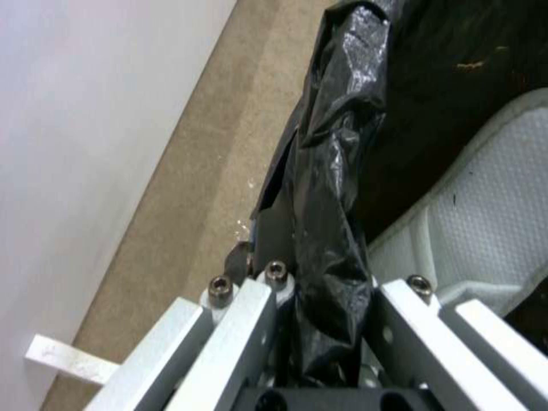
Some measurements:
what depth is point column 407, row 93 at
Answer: Roughly 169 mm.
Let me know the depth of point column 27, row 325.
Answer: Roughly 354 mm.
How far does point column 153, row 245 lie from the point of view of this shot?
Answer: Roughly 553 mm.
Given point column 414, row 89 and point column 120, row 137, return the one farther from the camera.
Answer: Point column 120, row 137.
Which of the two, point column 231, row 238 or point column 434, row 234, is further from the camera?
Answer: Point column 231, row 238.
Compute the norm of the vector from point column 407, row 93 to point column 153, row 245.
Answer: Roughly 508 mm.
